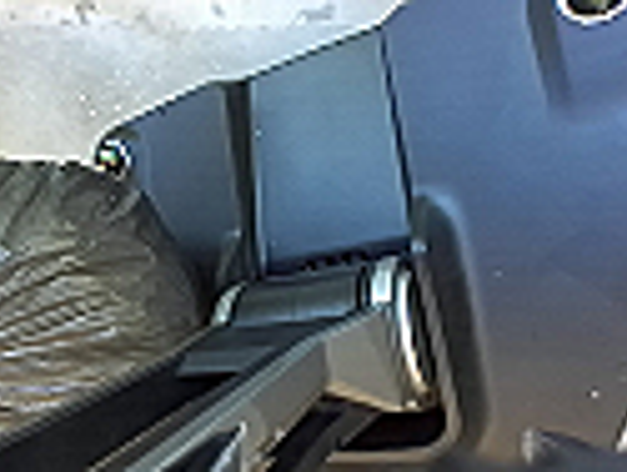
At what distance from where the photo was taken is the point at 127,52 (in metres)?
0.932

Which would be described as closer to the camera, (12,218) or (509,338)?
(12,218)

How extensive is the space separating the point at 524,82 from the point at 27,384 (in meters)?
0.454

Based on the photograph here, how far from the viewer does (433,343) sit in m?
0.374

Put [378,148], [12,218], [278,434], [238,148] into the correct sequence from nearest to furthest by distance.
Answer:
1. [278,434]
2. [12,218]
3. [378,148]
4. [238,148]

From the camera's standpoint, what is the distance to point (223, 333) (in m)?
0.342

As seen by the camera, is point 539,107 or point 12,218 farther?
point 539,107

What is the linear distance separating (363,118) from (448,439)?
331 mm

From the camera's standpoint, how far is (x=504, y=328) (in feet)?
1.254

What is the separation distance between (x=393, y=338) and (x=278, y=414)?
13.5 centimetres

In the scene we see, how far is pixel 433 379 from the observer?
37.2 centimetres

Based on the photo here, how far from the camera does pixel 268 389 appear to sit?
22.2 cm

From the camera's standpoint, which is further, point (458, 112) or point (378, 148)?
point (378, 148)

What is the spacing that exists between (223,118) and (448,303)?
35.5cm

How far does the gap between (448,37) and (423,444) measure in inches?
14.45

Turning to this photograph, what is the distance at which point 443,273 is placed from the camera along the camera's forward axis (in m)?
0.395

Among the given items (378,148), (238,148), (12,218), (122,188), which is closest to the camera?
(12,218)

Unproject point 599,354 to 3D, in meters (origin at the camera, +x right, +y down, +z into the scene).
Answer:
(0.228, 0.094, 0.354)

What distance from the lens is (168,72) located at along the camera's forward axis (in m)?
0.890

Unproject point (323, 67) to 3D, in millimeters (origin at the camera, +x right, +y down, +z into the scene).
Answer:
(12, -201, 539)

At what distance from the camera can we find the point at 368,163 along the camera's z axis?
488 millimetres

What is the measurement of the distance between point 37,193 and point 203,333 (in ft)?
0.531

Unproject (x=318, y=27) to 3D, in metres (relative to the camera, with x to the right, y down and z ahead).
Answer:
(0.009, -0.347, 0.752)
